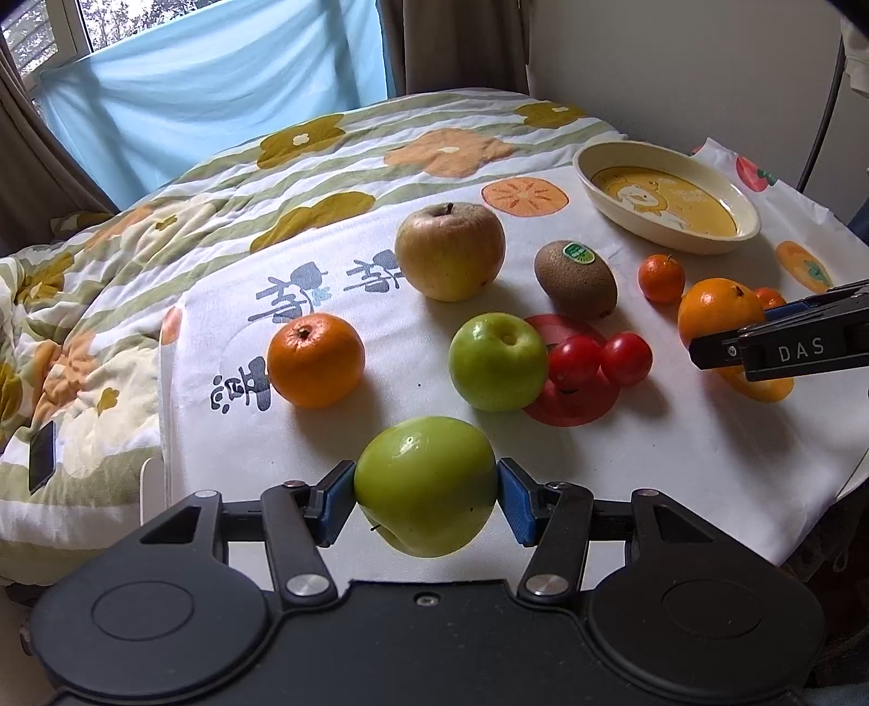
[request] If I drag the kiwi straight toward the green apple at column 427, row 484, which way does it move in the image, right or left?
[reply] left
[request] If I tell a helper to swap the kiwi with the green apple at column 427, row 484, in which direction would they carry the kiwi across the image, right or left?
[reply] left
